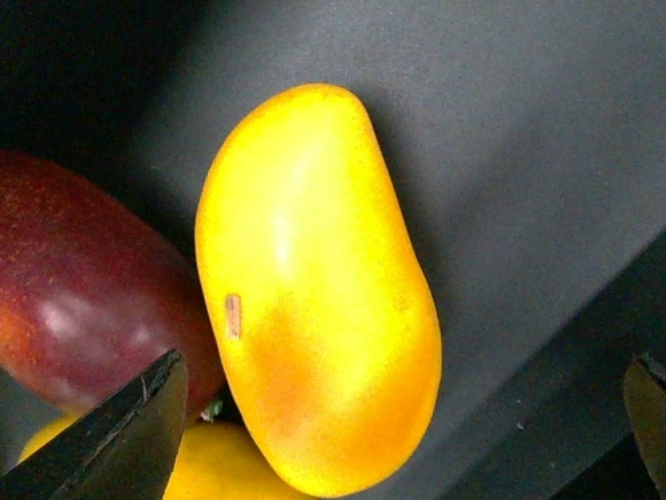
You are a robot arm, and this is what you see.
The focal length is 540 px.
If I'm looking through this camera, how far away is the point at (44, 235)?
14.9 centimetres
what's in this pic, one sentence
A yellow-orange mango-like fruit lies on a dark grey surface next to a dark red one, with another yellow one partly visible below.
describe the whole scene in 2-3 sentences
A smooth yellow-orange fruit with a small brown mark sits in the middle of a dark grey surface. A dark red fruit is to its left, and part of another yellow one shows at the bottom left. Dark gripper fingertips poke in at the lower left and right edges.
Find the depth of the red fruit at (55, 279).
14.7 centimetres
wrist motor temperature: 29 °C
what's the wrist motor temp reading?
29 °C
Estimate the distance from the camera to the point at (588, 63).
15.0 centimetres
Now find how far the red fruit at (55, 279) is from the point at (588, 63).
16.1 centimetres
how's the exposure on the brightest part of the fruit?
very bright, nearly blown out
